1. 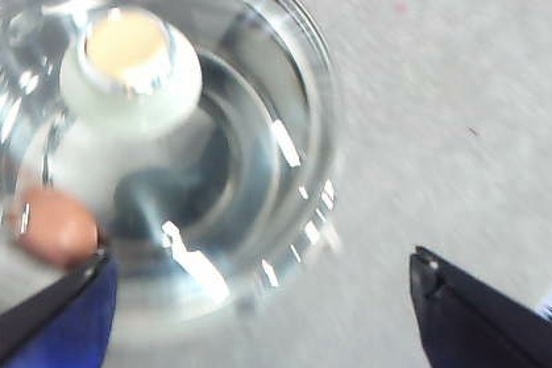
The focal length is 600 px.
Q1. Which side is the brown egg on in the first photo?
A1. Left.

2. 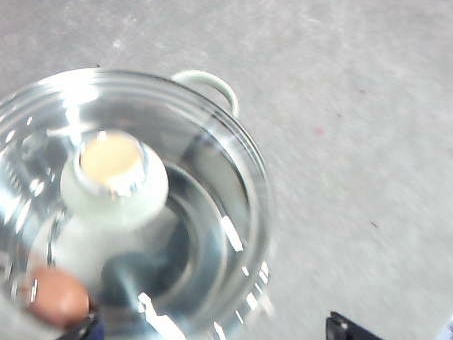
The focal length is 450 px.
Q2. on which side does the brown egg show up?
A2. Left.

